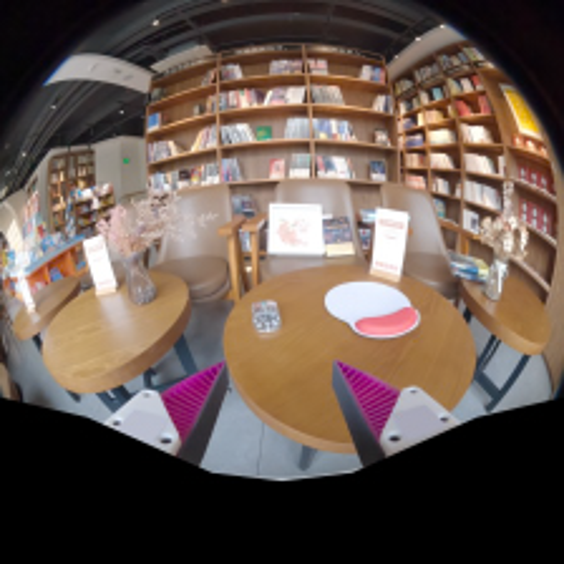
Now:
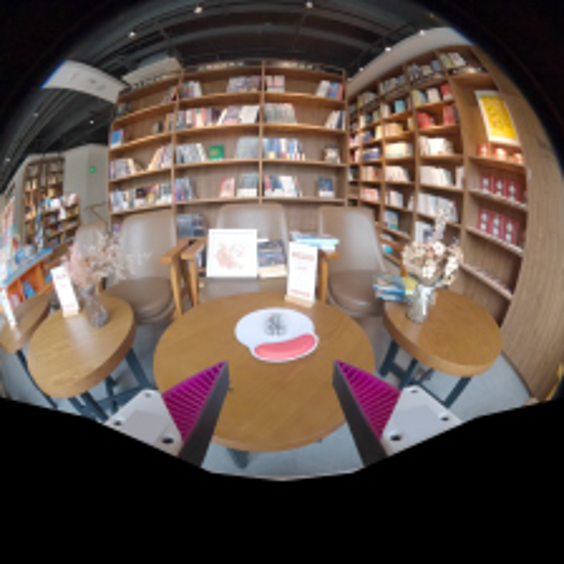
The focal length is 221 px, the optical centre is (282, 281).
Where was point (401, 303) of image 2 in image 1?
[476, 282]
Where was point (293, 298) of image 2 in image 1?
[378, 272]
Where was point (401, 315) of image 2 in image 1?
[478, 293]
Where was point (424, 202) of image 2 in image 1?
[470, 189]
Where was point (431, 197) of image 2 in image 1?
[477, 185]
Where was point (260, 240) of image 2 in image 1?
[325, 216]
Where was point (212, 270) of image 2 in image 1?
[274, 247]
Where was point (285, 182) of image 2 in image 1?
[338, 163]
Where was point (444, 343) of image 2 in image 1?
[517, 322]
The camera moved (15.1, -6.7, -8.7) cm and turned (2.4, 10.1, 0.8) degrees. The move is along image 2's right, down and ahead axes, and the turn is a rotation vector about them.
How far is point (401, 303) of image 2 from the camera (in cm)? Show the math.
In image 1: (476, 282)
Lens distortion: too large to triangulate
Depth ≈ 81.0 cm
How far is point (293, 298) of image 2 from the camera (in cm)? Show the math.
In image 1: (378, 272)
Lens distortion: too large to triangulate
Depth ≈ 81.1 cm
